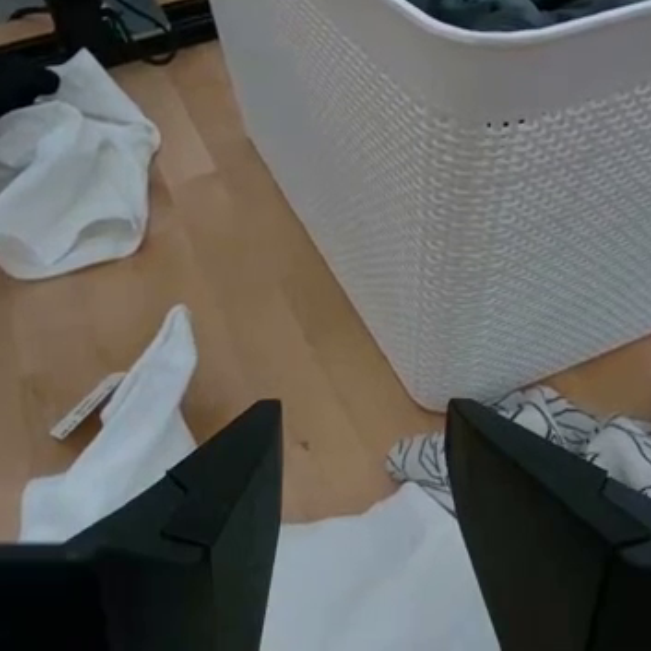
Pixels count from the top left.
Prompt: I need to line up with the white garment there at (x=373, y=589). How far sideways? Reply in plain English.
Response: Just about 1.5 centimeters right.

Prompt: Along the approach direction, how far must the gripper still advance to reach the cloth at (x=58, y=224)? Reply in plain English.
Response: Around 34.4 centimeters to go.

Prompt: How far does the hand have to reach forward to get level with the white garment there at (x=373, y=589)? Reply in plain English.
Response: Approx. 10.1 centimeters.

Prompt: Is the cloth at (x=58, y=224) left or right of the robot hand? Reply in plain English.
Response: My answer: left.

